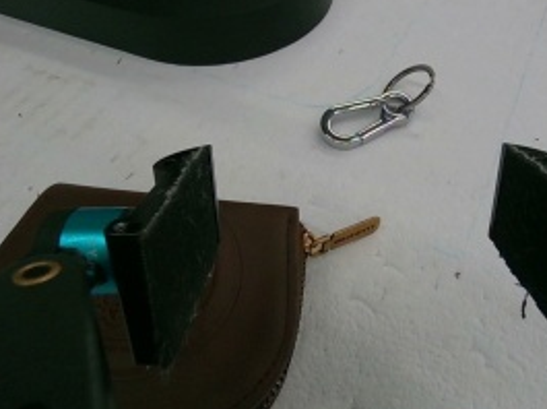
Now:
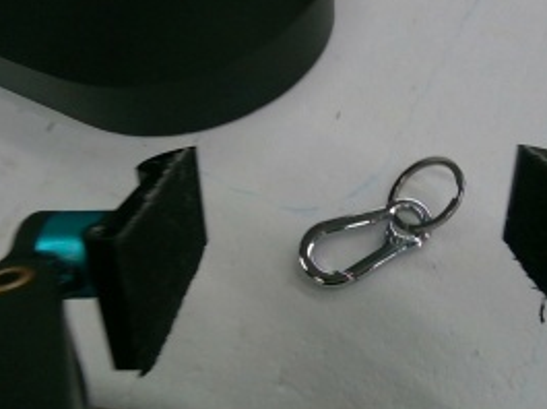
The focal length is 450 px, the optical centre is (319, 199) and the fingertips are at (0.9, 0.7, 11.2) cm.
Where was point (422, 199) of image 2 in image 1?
[405, 90]
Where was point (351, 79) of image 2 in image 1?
[349, 30]
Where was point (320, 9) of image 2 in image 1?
out of view
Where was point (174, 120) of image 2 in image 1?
[217, 53]
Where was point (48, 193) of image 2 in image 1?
[123, 101]
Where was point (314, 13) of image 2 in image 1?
out of view
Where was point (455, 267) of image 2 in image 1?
[431, 137]
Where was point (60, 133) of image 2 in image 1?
[127, 64]
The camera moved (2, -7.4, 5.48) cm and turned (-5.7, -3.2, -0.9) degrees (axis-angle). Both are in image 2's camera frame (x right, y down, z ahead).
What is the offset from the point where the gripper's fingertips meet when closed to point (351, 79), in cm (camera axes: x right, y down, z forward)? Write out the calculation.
Match in image 1: (349, 30)
Lens distortion: small
Corrected for the turn = (349, 30) rotated by (5.7, 3.2, 0.9) degrees = (379, -24)
Disparity in y = -24 - 79 = -103 px
Pixels from centre = -24 - 199 = -223 px
Depth = (focal length * move down - pixels from centre * move ahead) / disparity = (450 * (-7.4) - (-223) * 5.48) / (-103) = (-3330 - (-1222.04)) / (-103) = -2107.96 / (-103) = 20.5 cm
Right of the camera = (x - centre x) * depth / focal length = (351 - 319) * 20.5 / 450 = 1.5 cm
Down from the camera = (y - centre y) * depth / focal length = (79 - 199) * 20.5 / 450 = -5.5 cm
Offset = (right, down, depth) - fingertips = (1.5, -5.5, 20.5) - (0.9, 0.7, 11.2) = (0.6, -6.2, 9.3) cm
Between the fingers? no
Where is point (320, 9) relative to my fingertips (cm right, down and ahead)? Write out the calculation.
Match in image 1: out of view, so can't triangulate
Depth by eye: about 19.3 cm
Right of the camera = (x - centre x) * depth / focal length = (320 - 319) * 19.3 / 450 = 0.0 cm
Down from the camera = (y - centre y) * depth / focal length = (9 - 199) * 19.3 / 450 = -8.1 cm
Offset = (right, down, depth) - fingertips = (0.0, -8.1, 19.3) - (0.9, 0.7, 11.2) = (-0.9, -8.8, 8.1) cm
Between the fingers? no
